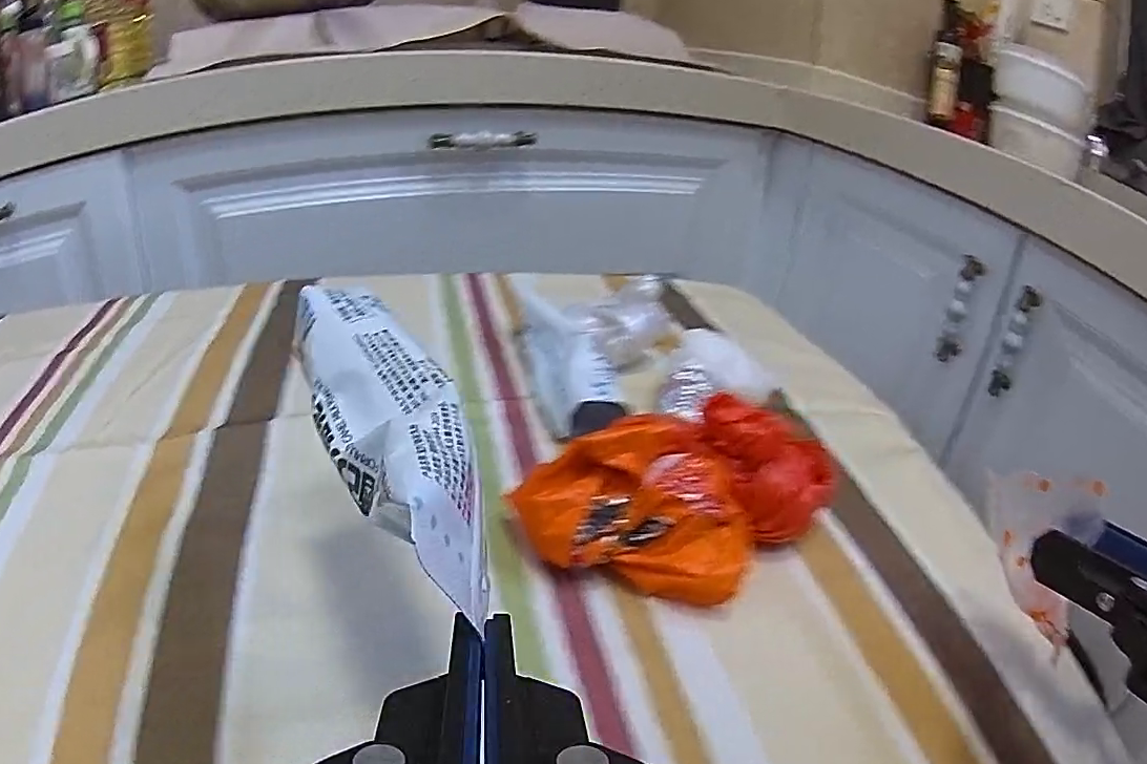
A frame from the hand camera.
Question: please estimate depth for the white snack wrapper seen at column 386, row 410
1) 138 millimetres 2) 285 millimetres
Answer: 1) 138 millimetres

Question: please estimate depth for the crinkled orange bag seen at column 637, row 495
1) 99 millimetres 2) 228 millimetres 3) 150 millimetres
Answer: 2) 228 millimetres

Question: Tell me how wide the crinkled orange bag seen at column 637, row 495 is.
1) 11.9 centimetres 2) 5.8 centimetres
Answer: 2) 5.8 centimetres

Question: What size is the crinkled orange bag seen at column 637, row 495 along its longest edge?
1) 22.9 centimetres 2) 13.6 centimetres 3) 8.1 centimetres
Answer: 3) 8.1 centimetres

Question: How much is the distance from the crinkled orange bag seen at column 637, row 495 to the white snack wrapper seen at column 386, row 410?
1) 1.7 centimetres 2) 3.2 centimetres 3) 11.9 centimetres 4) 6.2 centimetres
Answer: 3) 11.9 centimetres

